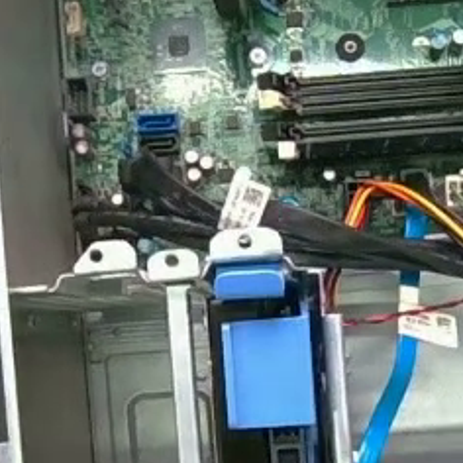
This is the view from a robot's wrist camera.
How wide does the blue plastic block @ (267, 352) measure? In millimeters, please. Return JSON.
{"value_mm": 21}

